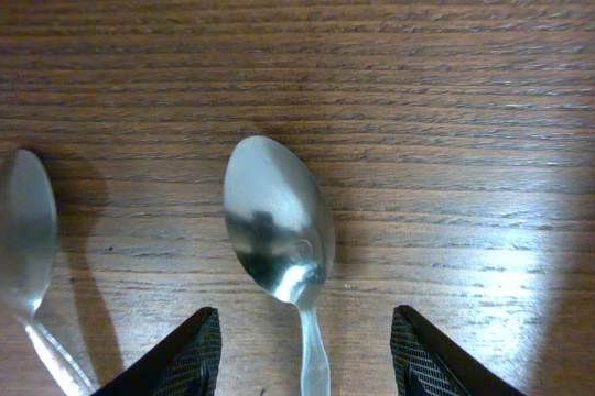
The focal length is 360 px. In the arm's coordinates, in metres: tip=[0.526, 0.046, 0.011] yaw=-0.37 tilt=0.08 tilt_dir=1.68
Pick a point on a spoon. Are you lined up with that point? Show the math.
Spoon: pixel (277, 210)
Spot straight below the gripper: (306, 310)
Error right in the picture ≈ -0.007 m
Error up in the picture ≈ 0.030 m
Picture right, in the arm's axes = (cos(yaw), sin(yaw)) = (cos(-0.37), sin(-0.37)) = (0.932, -0.362)
Picture up, in the arm's axes = (-sin(yaw), cos(yaw)) = (0.362, 0.932)
Move = error right * picture right + error up * picture up = -0.007 * (0.932, -0.362) + 0.030 * (0.362, 0.932) = (0.004, 0.030) m
Target = tip + move = (0.526, 0.046) + (0.004, 0.030) = (0.530, 0.076) m
Distance to move = sqrt(0.004^2 + 0.030^2) = 0.030 m
Lined up (within 0.02 m)? 0.030 >= 0.02, so no
